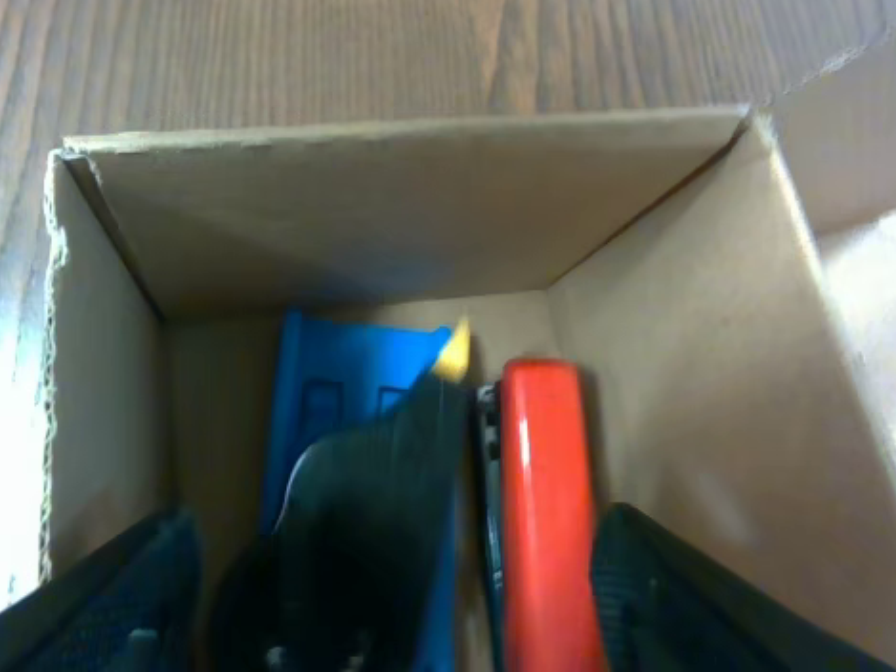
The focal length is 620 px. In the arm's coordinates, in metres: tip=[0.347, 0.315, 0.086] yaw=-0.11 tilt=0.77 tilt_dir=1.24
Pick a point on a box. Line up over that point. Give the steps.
Box: at (608, 231)
Going straight down, the gripper lands at: (343, 546)
Error right in the picture ≈ 0.071 m
Error up in the picture ≈ 0.082 m
Picture right, in the arm's axes = (cos(yaw), sin(yaw)) = (cos(-0.11), sin(-0.11)) = (0.994, -0.110)
Picture up, in the arm's axes = (-sin(yaw), cos(yaw)) = (0.110, 0.994)
Move = error right × picture right + error up × picture up = 0.071 × (0.994, -0.110) + 0.082 × (0.110, 0.994) = (0.080, 0.074) m
New position = tip + move = (0.347, 0.315) + (0.080, 0.074) = (0.427, 0.389) m
Distance to move = √(0.080² + 0.074²) = 0.109 m
Lined up to begin with (within 0.02 m)? 0.109 ≥ 0.02, so no
